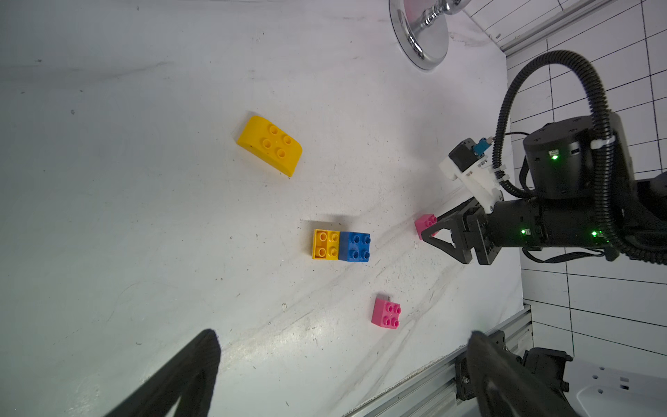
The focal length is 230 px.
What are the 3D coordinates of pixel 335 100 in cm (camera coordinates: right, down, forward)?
(-1.2, -13.7, 31.4)

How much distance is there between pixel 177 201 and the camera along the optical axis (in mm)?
204

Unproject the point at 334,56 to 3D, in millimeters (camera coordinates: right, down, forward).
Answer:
(-14, -195, 318)

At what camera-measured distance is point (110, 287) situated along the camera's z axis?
0.176m

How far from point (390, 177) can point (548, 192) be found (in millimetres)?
190

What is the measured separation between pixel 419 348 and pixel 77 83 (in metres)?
0.484

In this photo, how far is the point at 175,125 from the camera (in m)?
0.206

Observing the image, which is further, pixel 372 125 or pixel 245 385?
pixel 372 125

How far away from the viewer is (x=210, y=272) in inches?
8.46

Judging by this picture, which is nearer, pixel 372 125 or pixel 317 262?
pixel 317 262

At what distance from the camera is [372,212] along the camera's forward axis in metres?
0.341

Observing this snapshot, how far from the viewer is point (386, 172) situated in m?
0.365

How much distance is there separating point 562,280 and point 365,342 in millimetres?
620

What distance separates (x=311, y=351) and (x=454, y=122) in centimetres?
48.5

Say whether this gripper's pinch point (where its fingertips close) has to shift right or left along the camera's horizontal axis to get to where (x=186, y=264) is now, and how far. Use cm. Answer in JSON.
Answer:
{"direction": "left", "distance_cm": 13.9}

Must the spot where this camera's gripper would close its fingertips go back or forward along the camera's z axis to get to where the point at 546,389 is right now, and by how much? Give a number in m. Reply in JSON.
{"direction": "back", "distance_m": 0.024}

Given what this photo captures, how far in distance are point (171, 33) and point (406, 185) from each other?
0.335m

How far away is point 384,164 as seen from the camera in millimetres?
364

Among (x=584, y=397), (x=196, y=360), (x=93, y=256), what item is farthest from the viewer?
(x=584, y=397)

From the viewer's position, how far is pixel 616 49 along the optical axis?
21.81 inches

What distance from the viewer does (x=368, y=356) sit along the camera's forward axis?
31.9cm

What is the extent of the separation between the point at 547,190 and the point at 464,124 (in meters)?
0.335

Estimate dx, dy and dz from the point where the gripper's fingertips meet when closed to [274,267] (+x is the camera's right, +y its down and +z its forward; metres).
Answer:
(-0.076, 0.008, 0.155)

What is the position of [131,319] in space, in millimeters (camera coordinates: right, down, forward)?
(-166, 80, 182)

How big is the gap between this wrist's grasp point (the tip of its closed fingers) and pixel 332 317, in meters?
0.209

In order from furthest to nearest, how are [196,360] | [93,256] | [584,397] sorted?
[584,397]
[93,256]
[196,360]

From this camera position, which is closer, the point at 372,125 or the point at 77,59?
the point at 77,59
